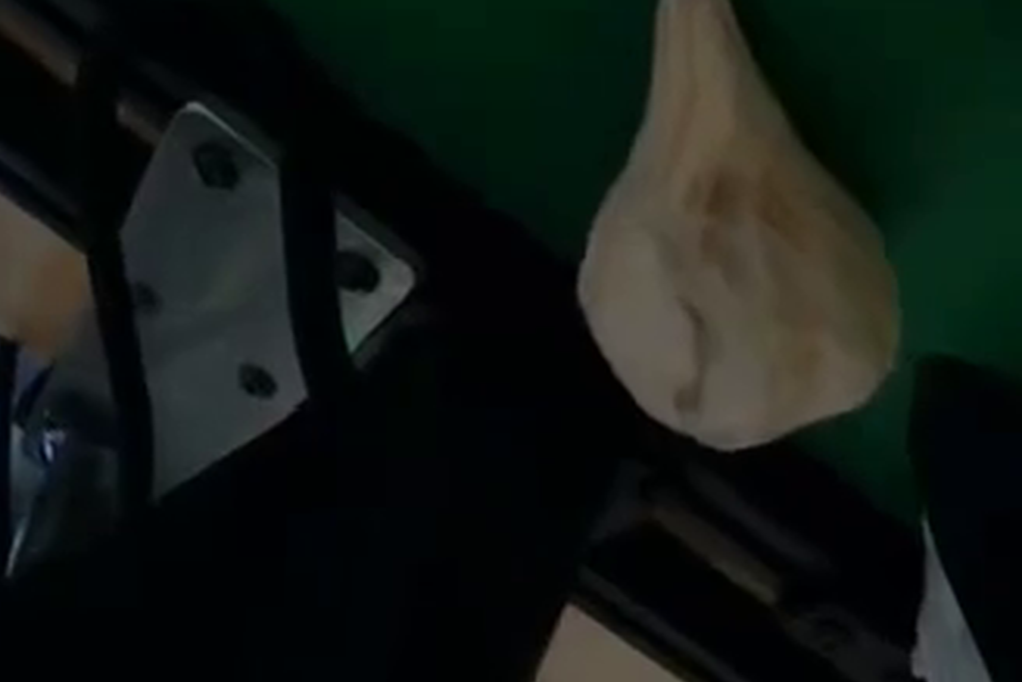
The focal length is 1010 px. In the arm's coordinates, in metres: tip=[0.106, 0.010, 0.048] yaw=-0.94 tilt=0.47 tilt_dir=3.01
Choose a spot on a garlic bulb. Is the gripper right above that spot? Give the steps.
Garlic bulb: at (740, 253)
Going straight down, the gripper lands at: (769, 181)
Error right in the image ≈ -0.002 m
Error up in the image ≈ -0.007 m
Image right, in the arm's axes = (cos(yaw), sin(yaw)) = (cos(-0.94), sin(-0.94)) = (0.590, -0.808)
Image up, in the arm's axes = (-sin(yaw), cos(yaw)) = (0.808, 0.590)
Move = error right * image right + error up * image up = -0.002 * (0.590, -0.808) + (-0.007) * (0.808, 0.590) = (-0.007, -0.003) m
Goal = tip + move = (0.106, 0.010) + (-0.007, -0.003) = (0.099, 0.007) m
Distance to move = sqrt((-0.007)^2 + (-0.003)^2) = 0.008 m
Lined up (within 0.02 m)? 0.008 < 0.02, so yes
